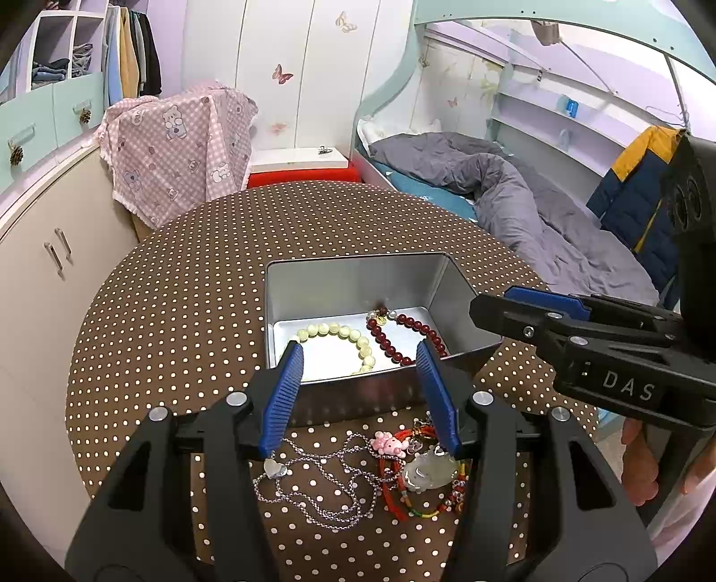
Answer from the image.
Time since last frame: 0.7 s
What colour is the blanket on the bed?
The blanket on the bed is grey.
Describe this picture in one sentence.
A gripper with blue finger pads is held over a table with a brown dotted cover, where bead bracelets lie in an open grey box and more jewellery lies in front of it, with a bed in the background.
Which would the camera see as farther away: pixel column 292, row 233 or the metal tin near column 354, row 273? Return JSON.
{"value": "pixel column 292, row 233"}
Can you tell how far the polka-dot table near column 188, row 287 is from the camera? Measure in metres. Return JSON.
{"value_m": 0.24}
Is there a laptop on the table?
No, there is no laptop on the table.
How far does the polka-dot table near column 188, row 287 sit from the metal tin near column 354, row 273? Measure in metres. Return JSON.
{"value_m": 0.17}
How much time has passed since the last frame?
0.7 s have passed since the last frame.
